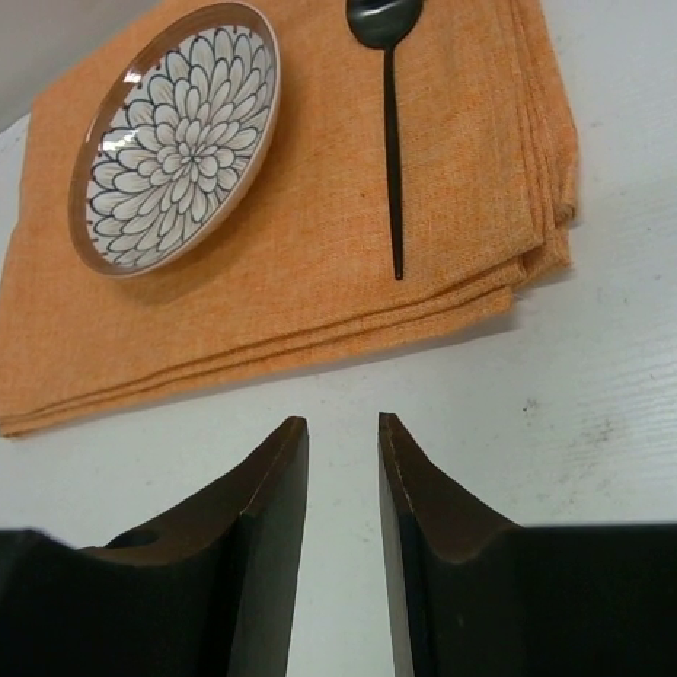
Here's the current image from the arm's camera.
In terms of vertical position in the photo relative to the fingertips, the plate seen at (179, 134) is further up.
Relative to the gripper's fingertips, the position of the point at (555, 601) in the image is lower.
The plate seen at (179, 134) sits 35.8cm from the gripper's fingertips.
